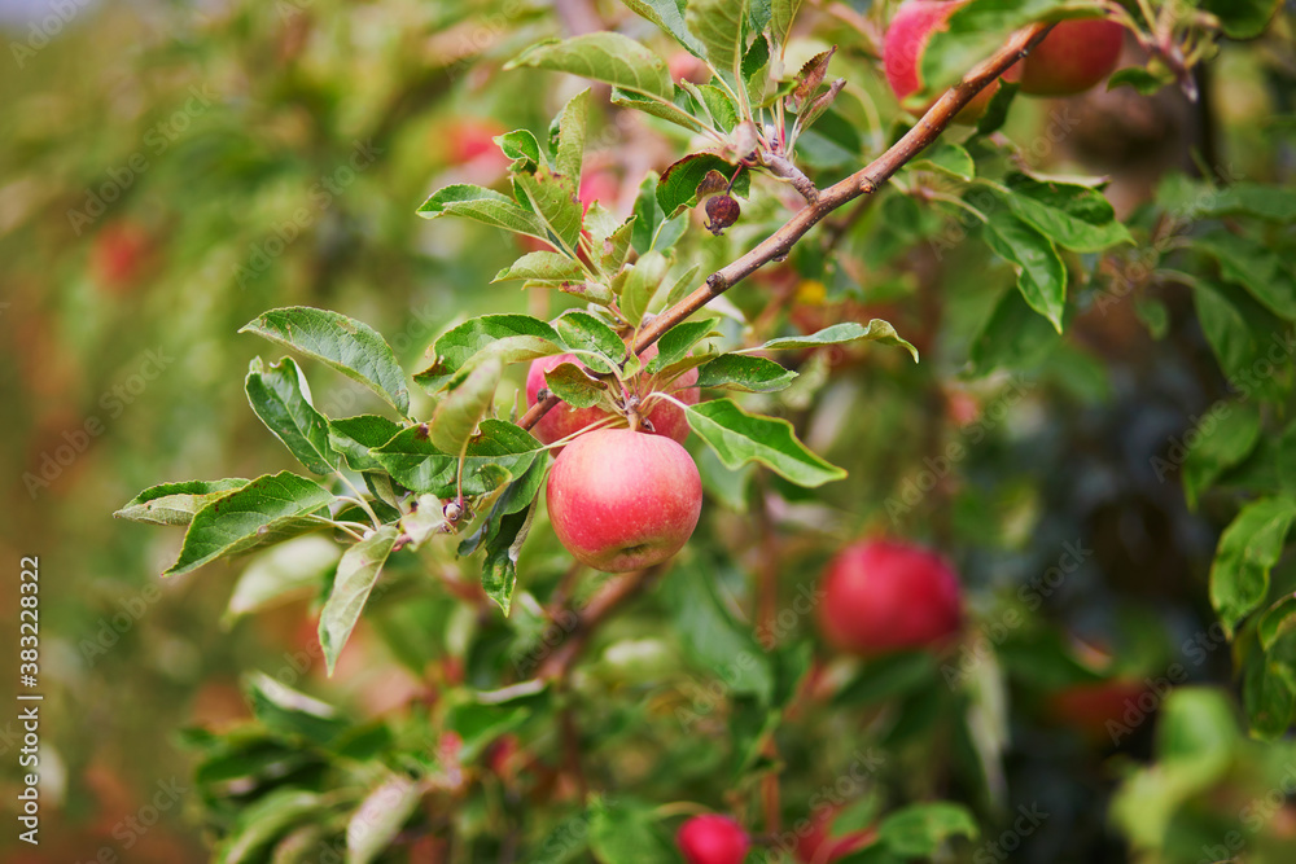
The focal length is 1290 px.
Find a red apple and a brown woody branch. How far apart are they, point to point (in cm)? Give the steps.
Red apple: pixel (587, 416), depth ≈ 57.4 cm
Brown woody branch: pixel (757, 262), depth ≈ 53.9 cm
Gap across the image ≈ 9.7 cm
Depth gap = 57.4 - 53.9 = 3.5 cm
Total distance = √(gap across the image² + depth gap²) = √(9.7² + 3.5²) = 10.3 cm
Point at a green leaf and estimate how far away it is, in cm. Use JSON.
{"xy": [253, 518], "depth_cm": 53.7}
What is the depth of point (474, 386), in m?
0.492
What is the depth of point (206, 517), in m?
0.527
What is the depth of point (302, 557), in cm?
81.0
